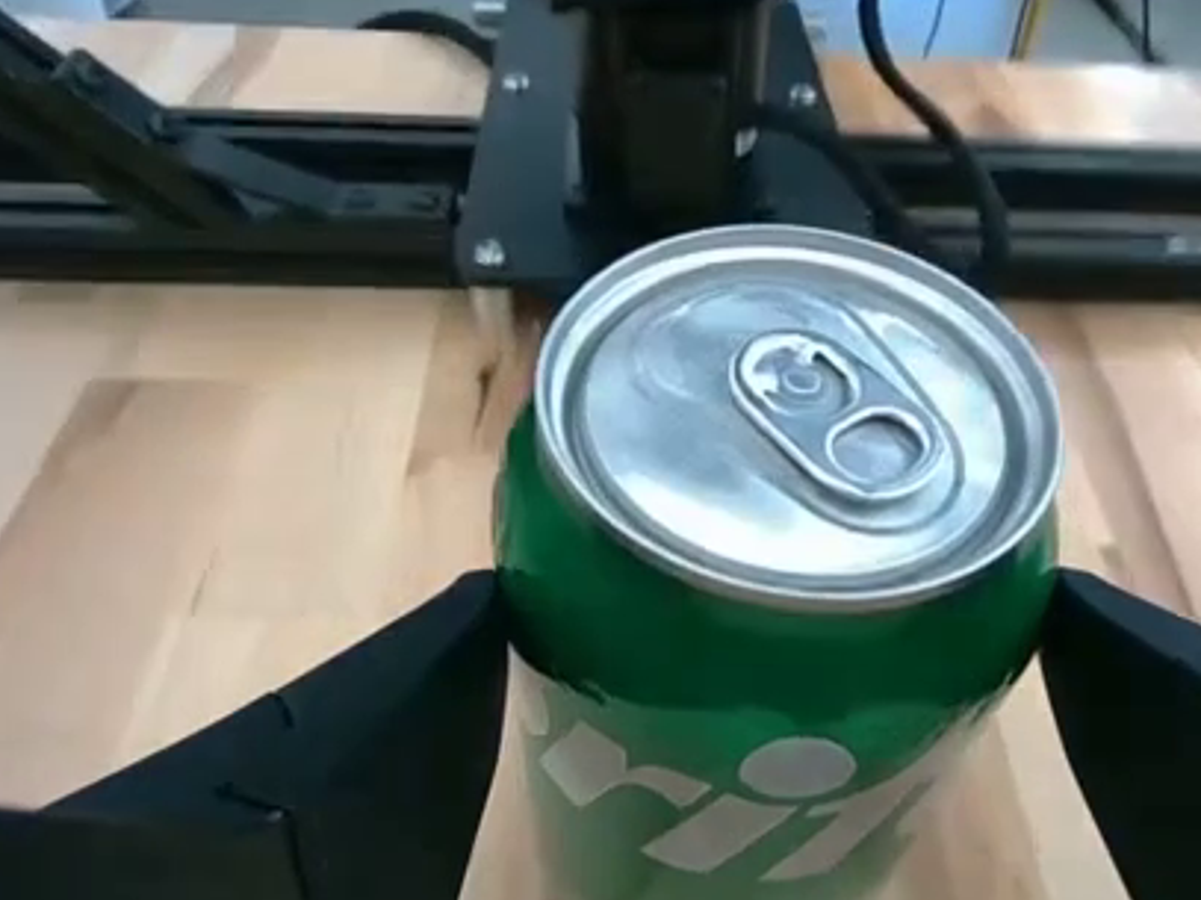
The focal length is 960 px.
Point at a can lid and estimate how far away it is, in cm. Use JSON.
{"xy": [801, 411], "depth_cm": 9.8}
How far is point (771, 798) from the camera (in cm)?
9.4
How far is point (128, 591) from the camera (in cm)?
21.9
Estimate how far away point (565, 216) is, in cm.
28.8
